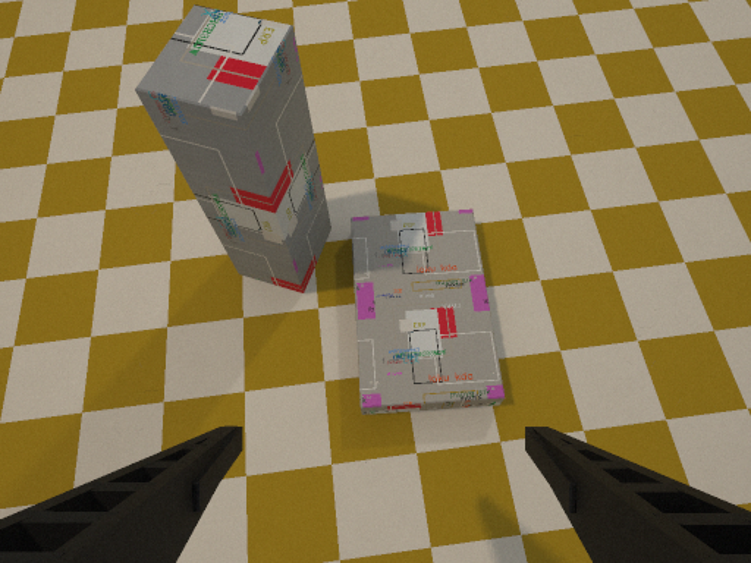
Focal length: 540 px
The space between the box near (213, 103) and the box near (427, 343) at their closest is 1.6cm.
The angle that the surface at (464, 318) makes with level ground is 0 degrees.
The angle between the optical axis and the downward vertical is 26 degrees.
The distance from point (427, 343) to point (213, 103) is 19.5cm.
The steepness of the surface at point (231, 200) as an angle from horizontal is 90 degrees.
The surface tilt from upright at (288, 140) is 0 degrees.
